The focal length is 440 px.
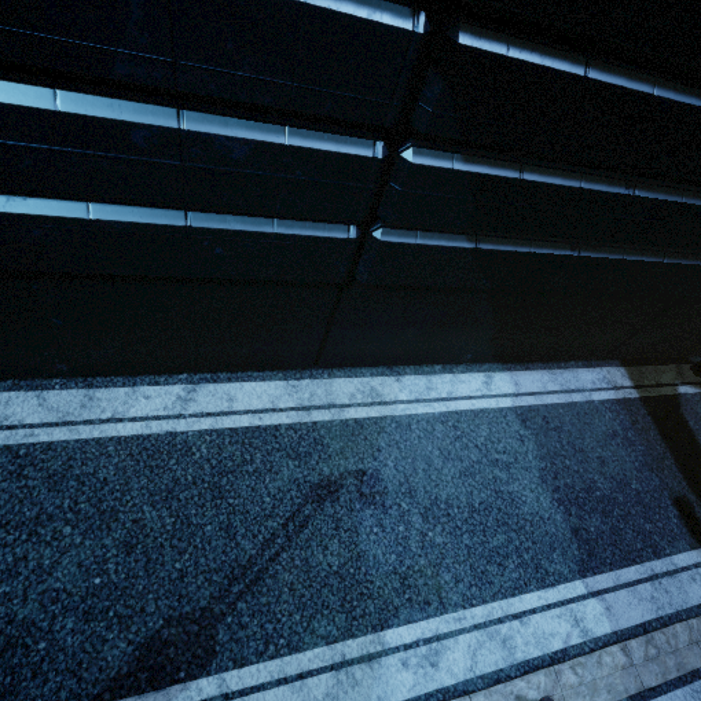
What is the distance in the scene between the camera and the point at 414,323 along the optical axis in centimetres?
641

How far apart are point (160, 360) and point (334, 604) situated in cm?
386

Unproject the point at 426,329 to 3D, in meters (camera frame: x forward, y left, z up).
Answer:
(6.60, -1.18, 0.32)

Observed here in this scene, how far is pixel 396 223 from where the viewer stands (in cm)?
441

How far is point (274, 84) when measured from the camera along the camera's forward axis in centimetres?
313

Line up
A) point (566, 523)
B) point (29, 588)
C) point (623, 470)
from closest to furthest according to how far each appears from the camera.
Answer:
point (29, 588) → point (566, 523) → point (623, 470)

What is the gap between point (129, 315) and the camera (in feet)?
17.2

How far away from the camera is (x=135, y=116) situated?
3207mm

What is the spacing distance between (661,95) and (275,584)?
20.9 feet

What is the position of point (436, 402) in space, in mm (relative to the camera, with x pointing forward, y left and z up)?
(7298, -1468, -869)

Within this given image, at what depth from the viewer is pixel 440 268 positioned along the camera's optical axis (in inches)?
201

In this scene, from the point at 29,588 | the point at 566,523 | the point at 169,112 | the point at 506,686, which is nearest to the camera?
the point at 169,112

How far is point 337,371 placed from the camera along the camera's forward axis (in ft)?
23.5

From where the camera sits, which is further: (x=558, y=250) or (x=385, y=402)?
(x=385, y=402)

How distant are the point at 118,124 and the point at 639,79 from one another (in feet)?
13.5

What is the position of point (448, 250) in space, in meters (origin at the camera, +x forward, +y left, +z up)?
(4.87, -1.12, 1.11)

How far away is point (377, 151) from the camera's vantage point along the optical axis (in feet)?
12.2

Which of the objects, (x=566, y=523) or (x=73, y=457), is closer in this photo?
(x=73, y=457)

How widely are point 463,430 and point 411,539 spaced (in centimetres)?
200

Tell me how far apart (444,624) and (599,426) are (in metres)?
4.66

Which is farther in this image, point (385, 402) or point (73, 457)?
point (385, 402)

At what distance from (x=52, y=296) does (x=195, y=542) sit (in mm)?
3172

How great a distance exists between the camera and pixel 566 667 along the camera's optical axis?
5.49 metres
